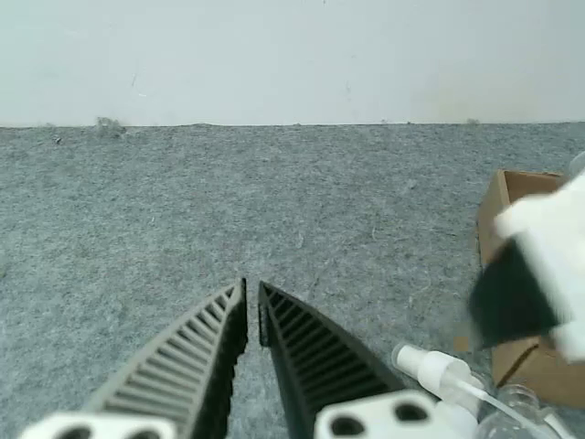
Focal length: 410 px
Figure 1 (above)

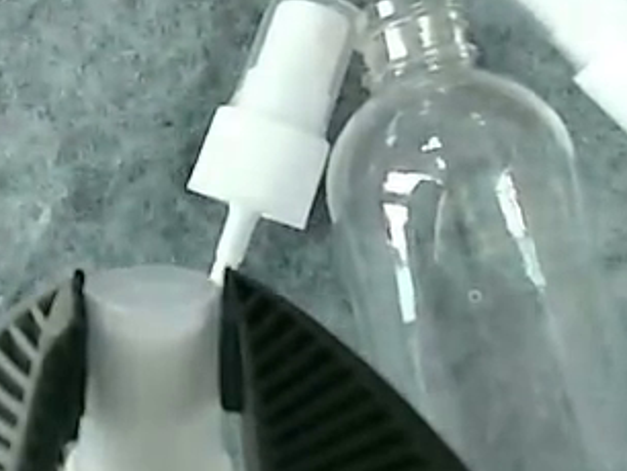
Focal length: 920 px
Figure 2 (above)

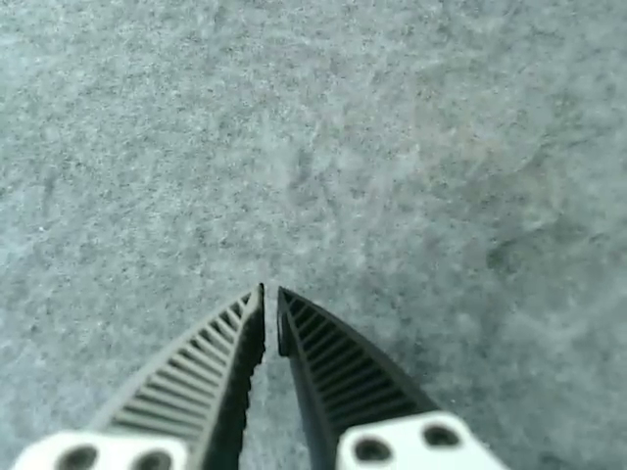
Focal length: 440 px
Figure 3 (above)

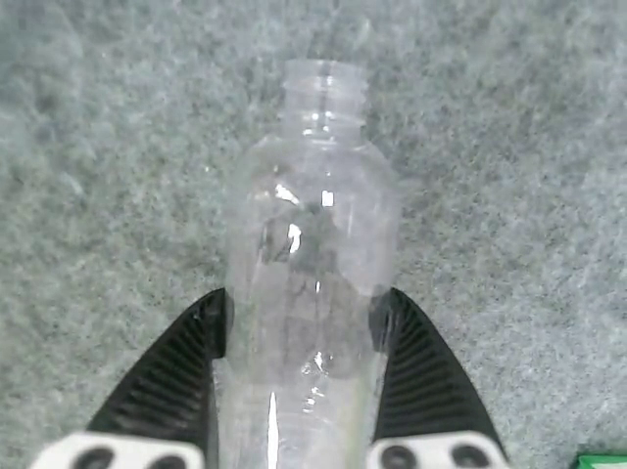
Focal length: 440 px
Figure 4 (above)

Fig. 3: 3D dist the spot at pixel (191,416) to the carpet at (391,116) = 15.2cm
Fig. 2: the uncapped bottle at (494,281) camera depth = 17.2cm
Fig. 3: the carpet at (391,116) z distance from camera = 19.4cm
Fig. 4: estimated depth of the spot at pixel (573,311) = 16.0cm
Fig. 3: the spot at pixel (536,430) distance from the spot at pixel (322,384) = 10.1cm
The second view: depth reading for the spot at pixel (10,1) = 17.0cm
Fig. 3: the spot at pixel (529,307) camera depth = 16.5cm
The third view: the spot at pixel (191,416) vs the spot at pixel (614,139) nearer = The spot at pixel (191,416)
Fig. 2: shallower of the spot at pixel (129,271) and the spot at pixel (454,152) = The spot at pixel (129,271)
